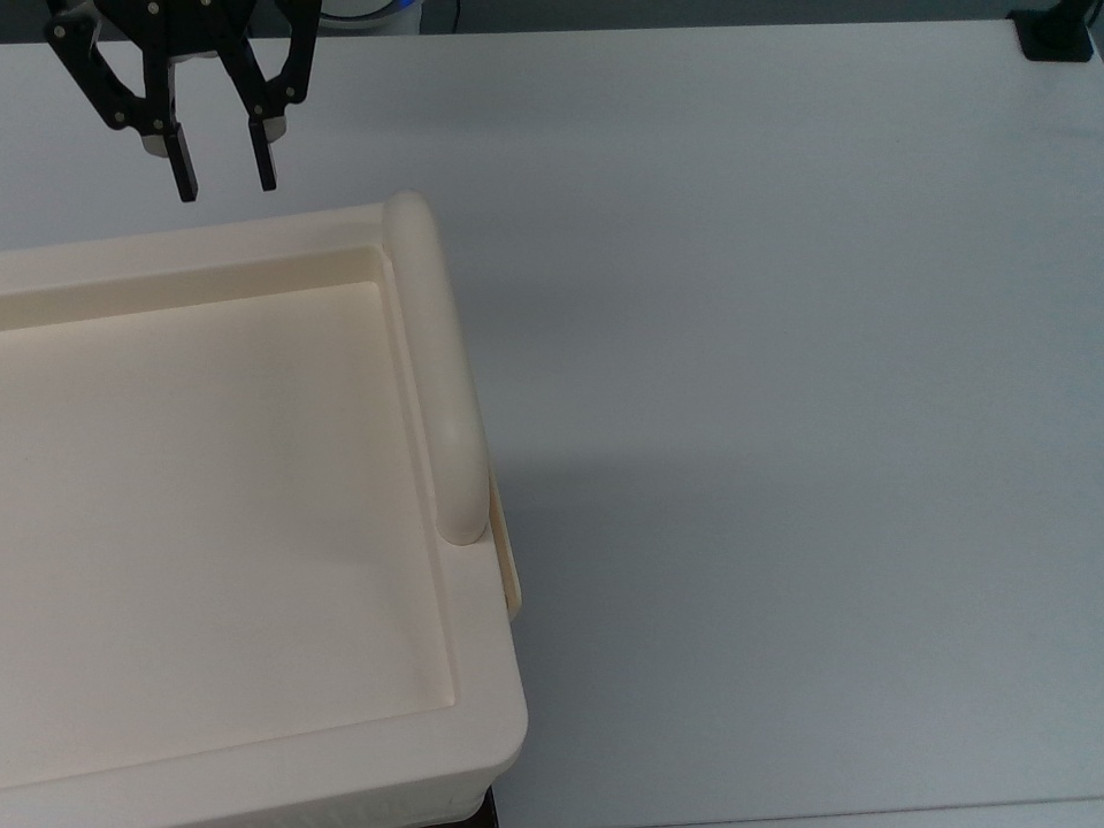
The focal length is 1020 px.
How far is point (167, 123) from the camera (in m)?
0.53
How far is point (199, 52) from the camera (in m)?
0.51
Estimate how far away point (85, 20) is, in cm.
50.2
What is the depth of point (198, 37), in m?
0.51
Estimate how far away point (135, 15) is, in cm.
49.7
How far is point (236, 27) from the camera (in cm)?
50.4
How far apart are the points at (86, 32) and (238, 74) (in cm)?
7.6
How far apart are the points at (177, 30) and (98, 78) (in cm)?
4.7
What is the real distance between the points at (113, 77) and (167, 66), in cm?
2.9
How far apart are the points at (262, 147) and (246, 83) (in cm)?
3.4
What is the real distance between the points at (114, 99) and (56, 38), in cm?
3.7
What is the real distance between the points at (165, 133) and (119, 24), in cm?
5.7
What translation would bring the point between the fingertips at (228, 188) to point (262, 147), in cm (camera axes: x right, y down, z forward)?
2.2, -1.6, -2.1
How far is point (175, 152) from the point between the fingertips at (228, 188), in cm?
3.6
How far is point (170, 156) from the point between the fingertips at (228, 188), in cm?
3.6
